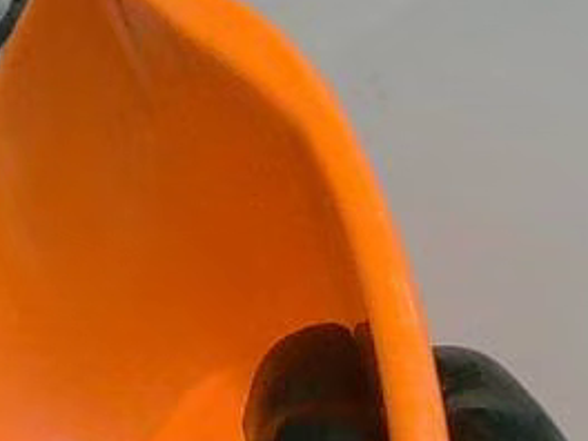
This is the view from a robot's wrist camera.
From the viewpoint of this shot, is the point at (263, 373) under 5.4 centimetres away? No.
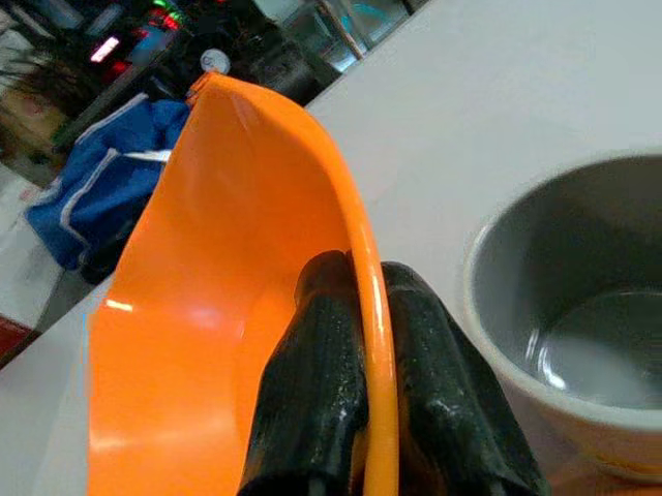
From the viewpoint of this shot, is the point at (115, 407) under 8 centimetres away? No.
